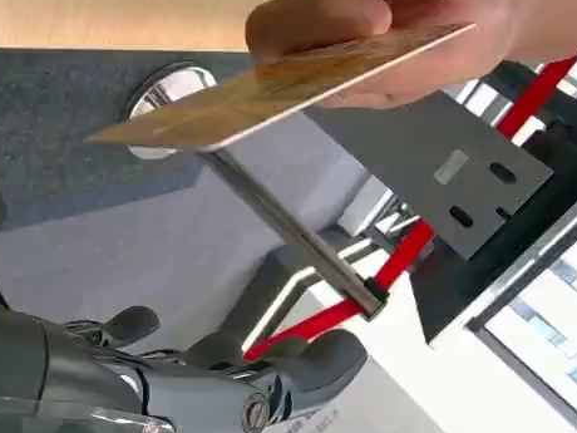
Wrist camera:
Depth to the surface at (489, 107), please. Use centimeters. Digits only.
335

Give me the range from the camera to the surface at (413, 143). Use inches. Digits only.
39

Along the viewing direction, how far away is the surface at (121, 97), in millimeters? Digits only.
1445

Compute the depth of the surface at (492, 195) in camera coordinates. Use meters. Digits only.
0.92

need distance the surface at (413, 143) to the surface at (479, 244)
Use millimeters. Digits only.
209

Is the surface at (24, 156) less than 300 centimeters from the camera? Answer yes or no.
Yes

